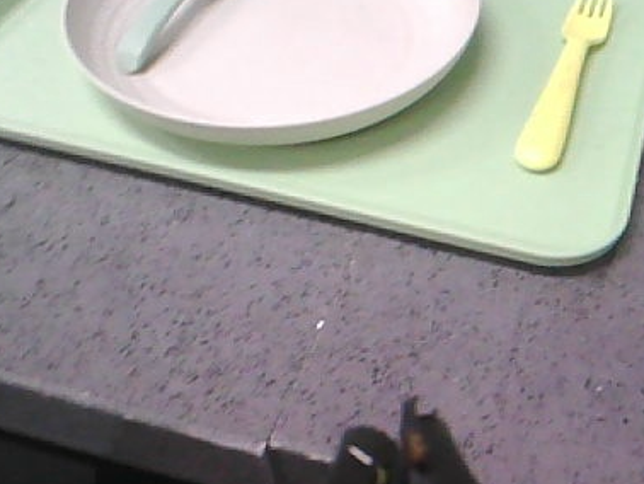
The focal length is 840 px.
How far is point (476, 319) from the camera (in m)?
0.35
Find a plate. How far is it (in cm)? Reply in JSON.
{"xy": [355, 12], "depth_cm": 49.2}
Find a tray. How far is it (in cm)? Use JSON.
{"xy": [430, 174], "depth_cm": 40.4}
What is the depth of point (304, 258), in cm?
37.2
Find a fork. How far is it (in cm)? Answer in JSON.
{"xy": [544, 137], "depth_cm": 41.6}
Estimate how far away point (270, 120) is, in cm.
42.8
